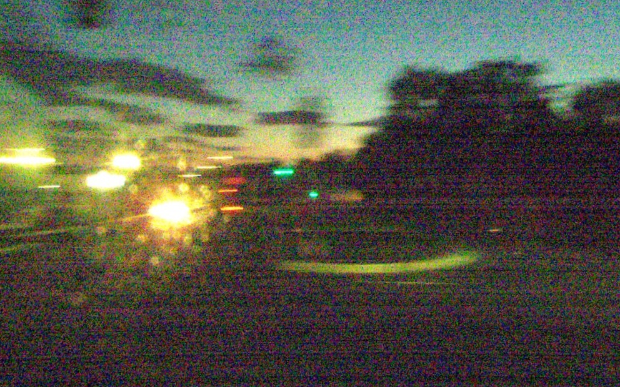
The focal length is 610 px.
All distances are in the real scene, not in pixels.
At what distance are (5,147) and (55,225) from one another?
22.9 meters

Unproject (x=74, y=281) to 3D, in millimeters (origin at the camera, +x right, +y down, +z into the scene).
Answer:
(-4278, 1579, 11889)

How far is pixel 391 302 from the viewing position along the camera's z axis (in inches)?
336

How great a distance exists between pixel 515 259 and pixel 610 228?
1471 cm

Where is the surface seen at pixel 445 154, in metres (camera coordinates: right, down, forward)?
(11.58, -3.22, 51.37)

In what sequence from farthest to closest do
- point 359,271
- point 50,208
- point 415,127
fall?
point 415,127 > point 50,208 > point 359,271

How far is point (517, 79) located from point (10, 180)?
44262 millimetres

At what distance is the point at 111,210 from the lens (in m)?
65.8

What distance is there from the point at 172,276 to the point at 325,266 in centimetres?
298

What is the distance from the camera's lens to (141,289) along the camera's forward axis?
1057 cm

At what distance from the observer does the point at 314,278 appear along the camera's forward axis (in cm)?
1093

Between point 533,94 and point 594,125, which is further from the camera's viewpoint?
point 594,125

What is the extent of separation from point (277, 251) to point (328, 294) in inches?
250

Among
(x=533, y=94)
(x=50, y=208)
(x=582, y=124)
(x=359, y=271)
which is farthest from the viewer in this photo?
(x=582, y=124)

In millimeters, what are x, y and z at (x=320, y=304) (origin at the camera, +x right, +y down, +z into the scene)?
(157, 1467, 8430)

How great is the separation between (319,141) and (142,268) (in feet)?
15.4

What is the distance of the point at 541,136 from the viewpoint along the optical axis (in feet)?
139

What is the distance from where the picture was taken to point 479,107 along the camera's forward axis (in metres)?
42.2

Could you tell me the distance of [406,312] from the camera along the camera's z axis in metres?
7.69

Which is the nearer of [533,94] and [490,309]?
[490,309]

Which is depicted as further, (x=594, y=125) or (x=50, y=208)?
(x=594, y=125)

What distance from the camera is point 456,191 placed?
5342cm

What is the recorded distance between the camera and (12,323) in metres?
8.10
